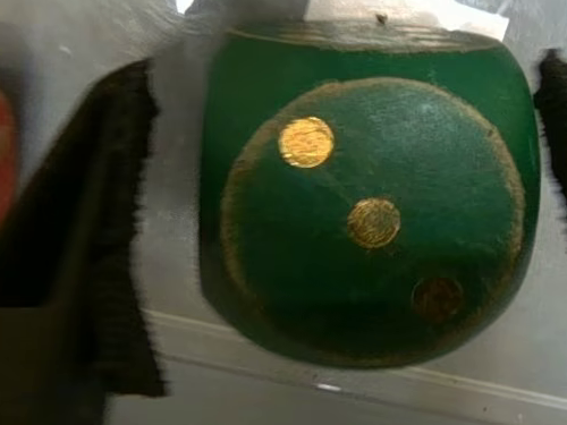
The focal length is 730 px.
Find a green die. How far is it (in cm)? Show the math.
Pixel: (367, 171)
Endpoints: (200, 193), (537, 198)
Size in pixels = √((537 - 200)² + (198 - 193)²) = 337 px
Real size ≈ 4.7 cm
Depth = focal length × real size / size in pixels = 730 × 4.7 / 337 = 10.2 cm
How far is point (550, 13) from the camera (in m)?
0.151
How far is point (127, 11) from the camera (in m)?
0.151
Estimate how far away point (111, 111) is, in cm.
10.2
